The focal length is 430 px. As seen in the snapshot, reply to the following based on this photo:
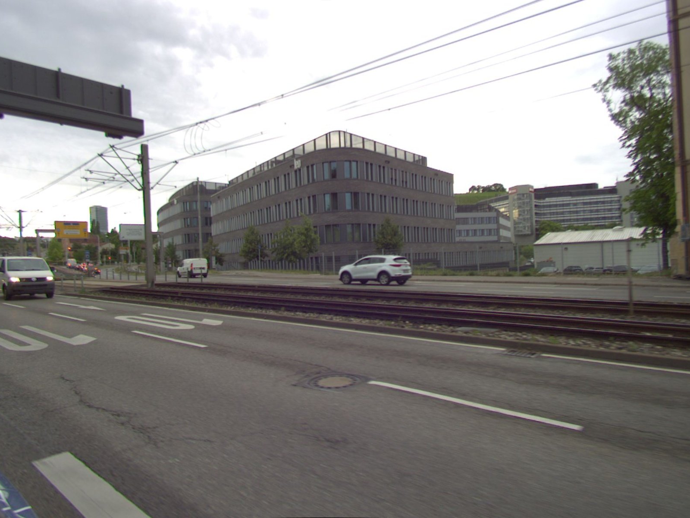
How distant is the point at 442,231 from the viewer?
67.0 metres

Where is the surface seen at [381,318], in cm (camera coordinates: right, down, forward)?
(89, 142, 1061)

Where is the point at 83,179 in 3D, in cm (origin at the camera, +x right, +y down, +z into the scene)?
(-1369, -403, 2203)

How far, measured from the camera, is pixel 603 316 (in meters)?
9.79

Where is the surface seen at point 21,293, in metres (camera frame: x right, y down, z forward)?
(-15.09, 1.55, 19.48)

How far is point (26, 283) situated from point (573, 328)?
2226cm

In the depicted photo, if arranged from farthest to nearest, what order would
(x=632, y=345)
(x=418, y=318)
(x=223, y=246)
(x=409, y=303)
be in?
(x=223, y=246), (x=409, y=303), (x=418, y=318), (x=632, y=345)

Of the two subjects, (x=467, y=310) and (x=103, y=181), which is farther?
(x=103, y=181)

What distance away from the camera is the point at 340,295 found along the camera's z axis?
53.0ft

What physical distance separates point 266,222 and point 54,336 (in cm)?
5296

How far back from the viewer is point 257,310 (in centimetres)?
1251

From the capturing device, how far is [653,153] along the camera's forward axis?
39.3 m

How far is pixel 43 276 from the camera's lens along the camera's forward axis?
20335mm

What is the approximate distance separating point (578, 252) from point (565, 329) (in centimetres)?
7351

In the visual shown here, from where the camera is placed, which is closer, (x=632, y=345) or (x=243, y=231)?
(x=632, y=345)

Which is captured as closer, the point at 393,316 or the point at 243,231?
the point at 393,316

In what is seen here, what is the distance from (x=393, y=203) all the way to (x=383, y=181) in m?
3.29

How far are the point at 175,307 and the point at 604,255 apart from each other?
2894 inches

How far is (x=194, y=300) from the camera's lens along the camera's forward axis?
1611 cm

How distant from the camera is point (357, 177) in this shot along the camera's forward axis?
168ft

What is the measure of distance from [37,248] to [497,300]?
225 feet

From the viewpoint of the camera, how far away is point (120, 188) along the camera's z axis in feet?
89.3

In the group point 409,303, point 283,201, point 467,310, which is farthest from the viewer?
point 283,201
